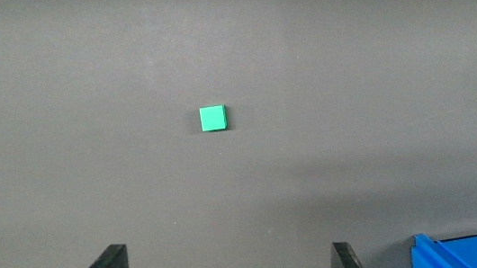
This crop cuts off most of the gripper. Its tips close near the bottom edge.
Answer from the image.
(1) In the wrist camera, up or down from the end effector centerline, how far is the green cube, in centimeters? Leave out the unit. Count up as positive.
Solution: +6.0
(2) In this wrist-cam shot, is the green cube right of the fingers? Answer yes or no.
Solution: No
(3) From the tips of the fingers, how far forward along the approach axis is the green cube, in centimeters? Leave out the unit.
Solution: 37.2
